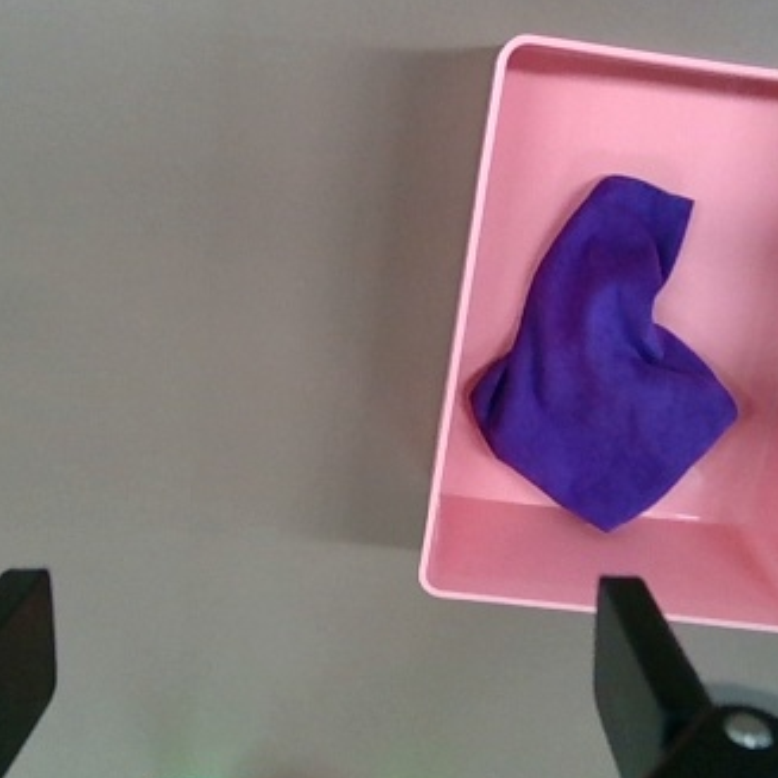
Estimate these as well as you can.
In the left-right direction, the cloth near (605, 377) is displaced from the claw by 144 millimeters to the right.
